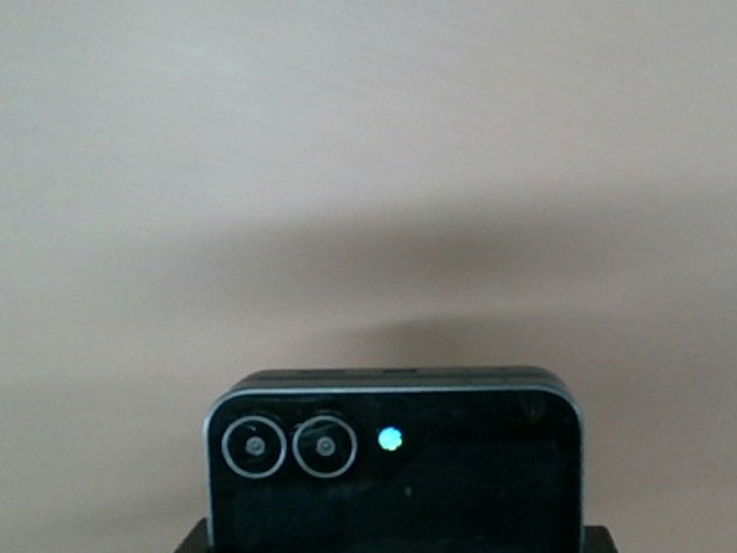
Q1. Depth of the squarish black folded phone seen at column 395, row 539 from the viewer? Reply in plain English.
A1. Relative to the camera, the squarish black folded phone seen at column 395, row 539 sits at a depth of 13.7 cm.

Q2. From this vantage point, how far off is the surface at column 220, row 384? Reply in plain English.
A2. The camera is separated from the surface at column 220, row 384 by 25.3 cm.

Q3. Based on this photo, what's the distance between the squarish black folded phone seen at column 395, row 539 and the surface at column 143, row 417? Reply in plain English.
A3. Measured in 3D, the distance from the squarish black folded phone seen at column 395, row 539 to the surface at column 143, row 417 is 14.5 cm.

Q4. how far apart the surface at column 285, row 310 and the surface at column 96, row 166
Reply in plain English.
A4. Going straight from the surface at column 285, row 310 to the surface at column 96, row 166 covers 7.7 cm.

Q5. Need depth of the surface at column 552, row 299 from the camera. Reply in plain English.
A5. The surface at column 552, row 299 appears at a camera distance of 24.8 cm.

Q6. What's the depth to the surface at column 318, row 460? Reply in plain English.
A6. The distance from the camera to the surface at column 318, row 460 is 13.7 cm.

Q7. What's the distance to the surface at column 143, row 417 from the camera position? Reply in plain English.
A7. The range from the camera to the surface at column 143, row 417 is 25.5 cm.

